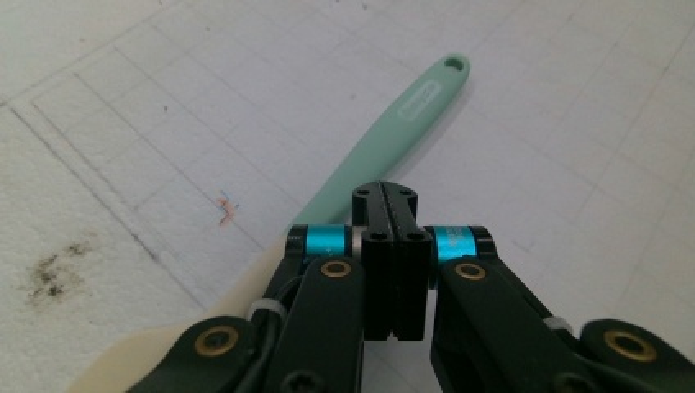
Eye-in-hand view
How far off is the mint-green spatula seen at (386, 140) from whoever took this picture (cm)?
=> Approx. 13.2 cm
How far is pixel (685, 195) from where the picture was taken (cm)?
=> Approx. 13.5 cm
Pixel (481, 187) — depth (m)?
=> Approx. 0.133 m
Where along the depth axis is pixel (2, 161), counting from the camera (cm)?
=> Approx. 13.0 cm
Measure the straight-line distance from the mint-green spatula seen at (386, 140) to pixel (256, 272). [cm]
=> Approx. 6.6 cm
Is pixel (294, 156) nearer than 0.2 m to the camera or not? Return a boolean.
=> True
